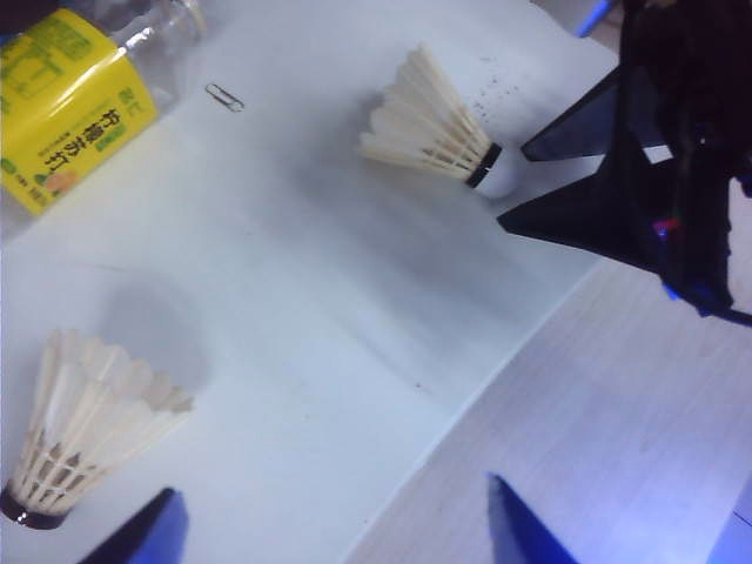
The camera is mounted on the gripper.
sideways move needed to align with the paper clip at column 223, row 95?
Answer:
For the paper clip at column 223, row 95: 9.1 centimeters to the left.
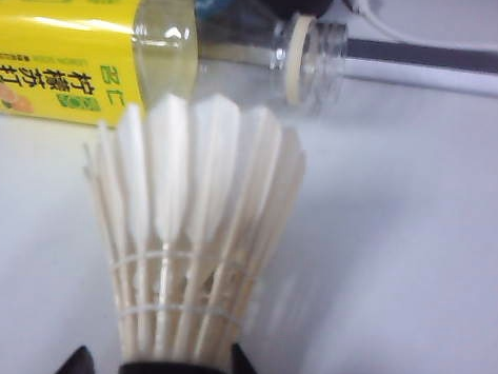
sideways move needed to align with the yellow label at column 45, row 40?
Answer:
For the yellow label at column 45, row 40: 5.2 centimeters to the left.
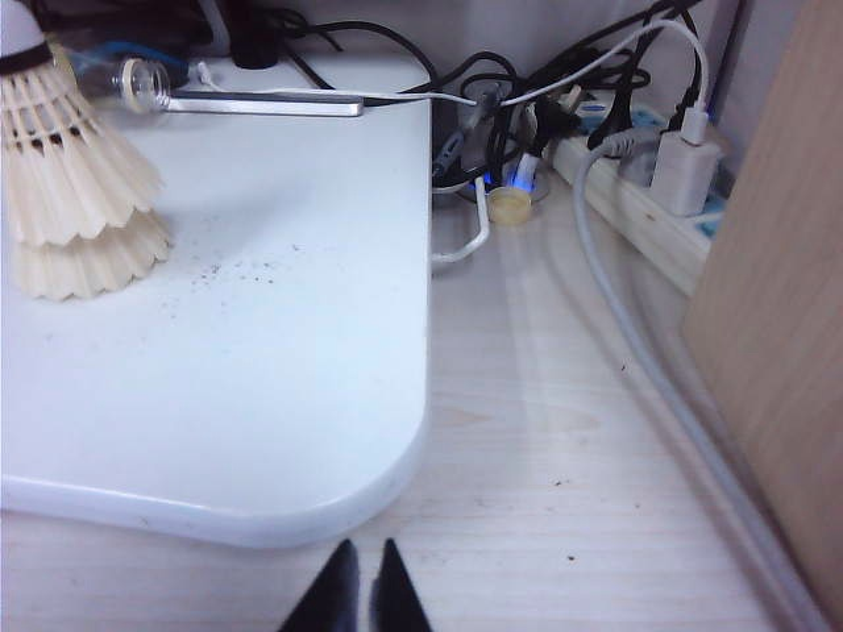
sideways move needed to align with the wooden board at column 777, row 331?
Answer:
For the wooden board at column 777, row 331: 14.2 centimeters to the right.
